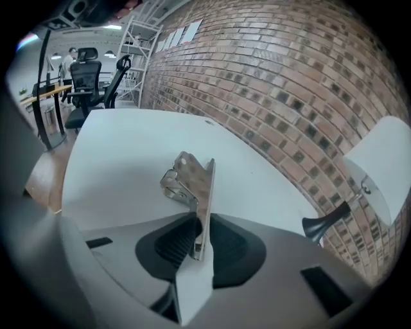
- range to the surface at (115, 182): 104 mm.
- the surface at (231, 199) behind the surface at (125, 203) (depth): 67 mm.
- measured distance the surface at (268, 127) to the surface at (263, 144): 85 mm.
